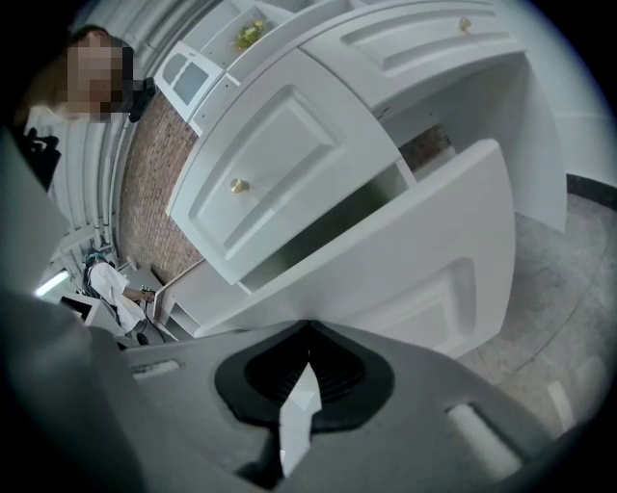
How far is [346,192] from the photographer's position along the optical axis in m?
0.18

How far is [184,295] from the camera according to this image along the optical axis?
605mm

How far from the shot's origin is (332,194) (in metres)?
0.18

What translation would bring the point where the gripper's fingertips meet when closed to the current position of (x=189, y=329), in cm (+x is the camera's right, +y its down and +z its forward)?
(-79.8, 49.8, 61.4)

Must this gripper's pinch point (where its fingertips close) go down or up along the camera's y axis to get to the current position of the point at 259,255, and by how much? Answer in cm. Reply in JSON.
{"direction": "up", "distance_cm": 3.8}

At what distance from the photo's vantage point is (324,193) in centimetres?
18.3

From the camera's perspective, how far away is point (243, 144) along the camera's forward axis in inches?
6.75

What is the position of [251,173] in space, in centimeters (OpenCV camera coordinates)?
(-8.5, -10.4, 18.6)

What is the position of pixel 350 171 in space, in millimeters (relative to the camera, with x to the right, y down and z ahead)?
(49, -93, 166)

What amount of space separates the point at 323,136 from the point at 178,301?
2.956 ft

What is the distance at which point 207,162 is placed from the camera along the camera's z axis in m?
0.19

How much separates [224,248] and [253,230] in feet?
0.27

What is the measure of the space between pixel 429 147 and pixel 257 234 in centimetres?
98.5

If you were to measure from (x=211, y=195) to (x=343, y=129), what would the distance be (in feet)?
0.74

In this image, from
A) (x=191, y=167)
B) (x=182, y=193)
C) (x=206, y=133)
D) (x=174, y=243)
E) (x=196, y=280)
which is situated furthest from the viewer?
(x=174, y=243)

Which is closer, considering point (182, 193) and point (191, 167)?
point (191, 167)

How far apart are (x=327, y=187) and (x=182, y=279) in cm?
89.2

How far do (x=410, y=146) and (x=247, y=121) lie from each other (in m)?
0.87

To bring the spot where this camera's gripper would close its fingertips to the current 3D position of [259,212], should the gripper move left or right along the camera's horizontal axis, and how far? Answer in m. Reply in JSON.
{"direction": "left", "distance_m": 0.071}

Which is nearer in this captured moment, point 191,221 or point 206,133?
point 206,133

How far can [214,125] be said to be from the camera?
16.1cm

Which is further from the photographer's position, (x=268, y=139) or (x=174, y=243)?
(x=174, y=243)

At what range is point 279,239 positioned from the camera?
0.22 m

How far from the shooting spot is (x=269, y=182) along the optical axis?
0.19m

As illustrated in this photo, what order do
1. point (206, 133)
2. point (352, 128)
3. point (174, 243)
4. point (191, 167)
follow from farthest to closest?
point (174, 243) > point (191, 167) > point (206, 133) > point (352, 128)

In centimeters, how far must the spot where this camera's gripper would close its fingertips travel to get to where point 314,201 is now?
14.1

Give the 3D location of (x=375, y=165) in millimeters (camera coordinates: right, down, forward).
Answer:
(79, -100, 157)
